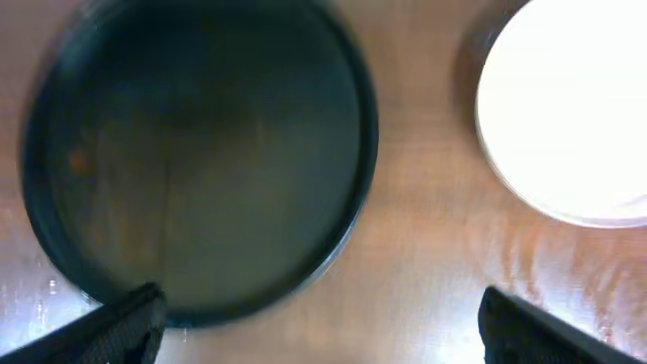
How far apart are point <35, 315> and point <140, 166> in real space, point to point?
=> 7.5 inches
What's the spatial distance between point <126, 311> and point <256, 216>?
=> 9.3 inches
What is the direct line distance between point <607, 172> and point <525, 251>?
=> 3.7 inches
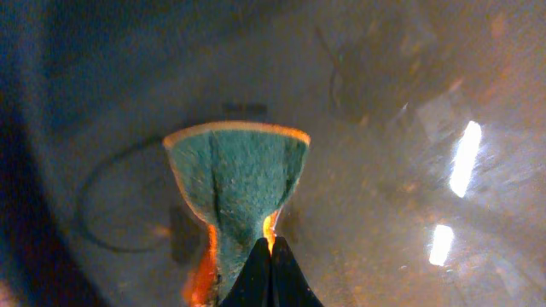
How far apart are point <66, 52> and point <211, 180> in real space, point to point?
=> 3.3 inches
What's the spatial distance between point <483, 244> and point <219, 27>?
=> 7.2 inches
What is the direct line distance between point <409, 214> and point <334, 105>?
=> 2.8 inches
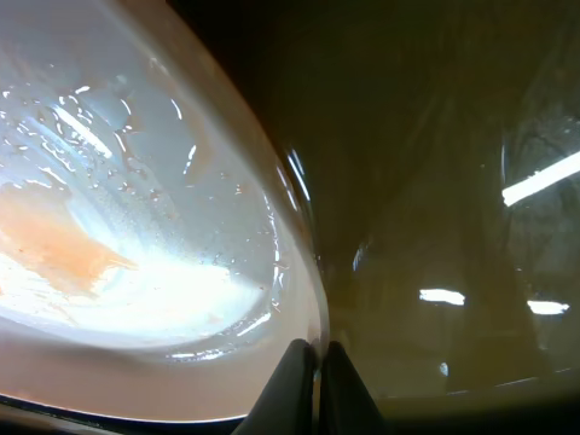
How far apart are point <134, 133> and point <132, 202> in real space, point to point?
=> 0.7 inches
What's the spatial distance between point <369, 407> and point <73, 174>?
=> 2.9 inches
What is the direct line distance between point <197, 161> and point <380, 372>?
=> 3.9 inches
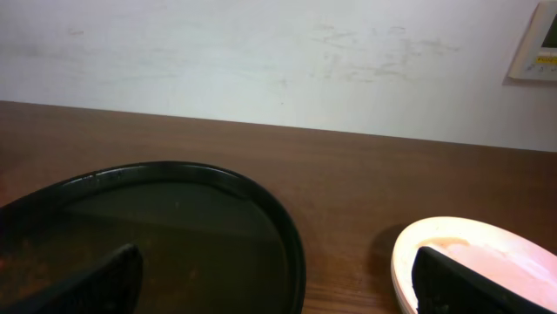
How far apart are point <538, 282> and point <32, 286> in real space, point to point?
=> 19.8 inches
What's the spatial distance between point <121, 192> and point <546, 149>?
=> 31.6 inches
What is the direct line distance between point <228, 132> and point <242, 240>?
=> 12.3 inches
